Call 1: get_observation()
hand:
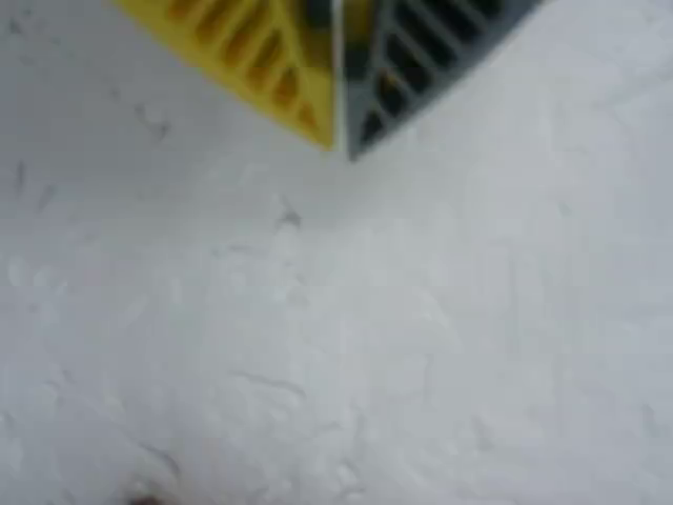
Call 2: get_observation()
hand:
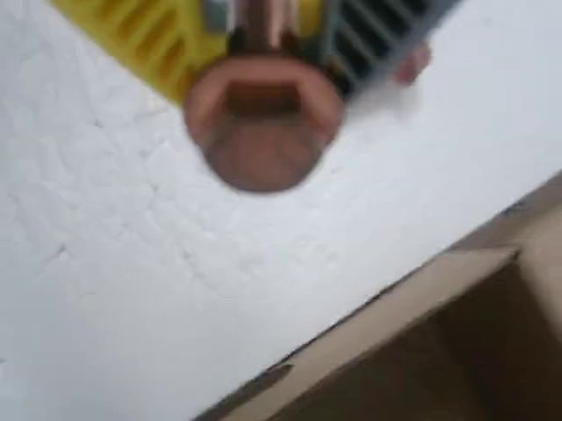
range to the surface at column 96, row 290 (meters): 0.301
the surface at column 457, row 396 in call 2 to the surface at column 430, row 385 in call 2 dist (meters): 0.015
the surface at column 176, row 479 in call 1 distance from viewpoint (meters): 0.146
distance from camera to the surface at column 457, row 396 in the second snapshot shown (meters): 0.227
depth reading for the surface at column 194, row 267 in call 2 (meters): 0.275
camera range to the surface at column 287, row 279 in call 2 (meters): 0.257
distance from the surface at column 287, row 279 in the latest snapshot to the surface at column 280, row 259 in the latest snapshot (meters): 0.014
